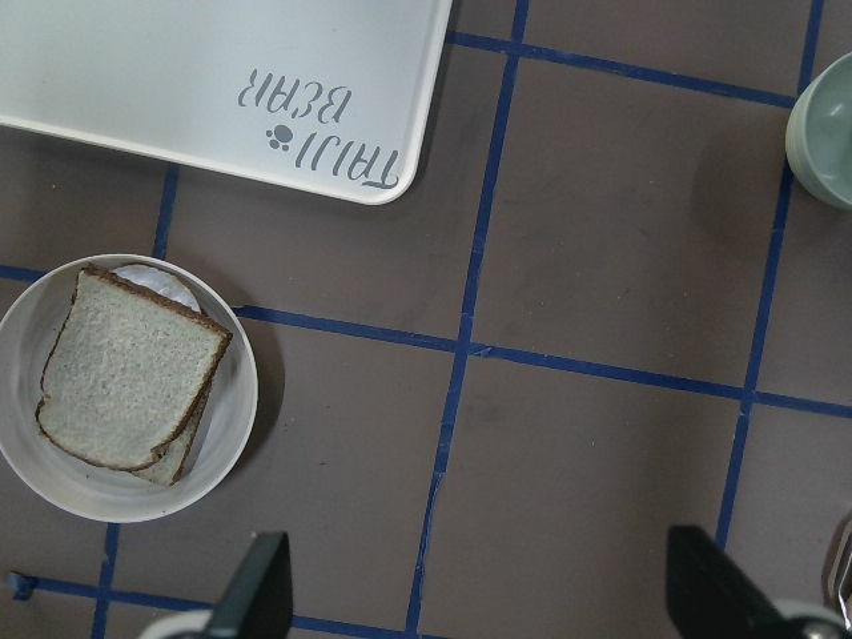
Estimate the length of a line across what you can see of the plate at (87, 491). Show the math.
Physical size ≈ 20.0 cm
Edge pixels: (129, 254), (129, 521)
Size in the image = 521 - 254 = 267 px
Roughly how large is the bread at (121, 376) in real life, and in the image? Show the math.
Physical size ≈ 13.7 cm
Edge pixels: (83, 460), (159, 295)
Size in the image = √((159 - 83)² + (460 - 295)²) = 182 px
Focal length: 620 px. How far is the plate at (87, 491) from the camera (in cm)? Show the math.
Depth = focal length × physical size / size in the image = 620 × 20.0 / 267 = 46.4 cm
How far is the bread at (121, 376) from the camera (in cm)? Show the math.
Depth = focal length × physical size / size in the image = 620 × 13.7 / 182 = 46.7 cm
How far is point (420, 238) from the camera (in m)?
0.488
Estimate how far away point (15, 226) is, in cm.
47.5
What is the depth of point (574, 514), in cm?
50.1
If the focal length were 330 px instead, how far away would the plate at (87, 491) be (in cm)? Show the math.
Depth = focal length × physical size / size in the image = 330 × 20.0 / 267 = 24.7 cm
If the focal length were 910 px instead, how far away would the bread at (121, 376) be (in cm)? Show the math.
Depth = focal length × physical size / size in the image = 910 × 13.7 / 182 = 68.5 cm
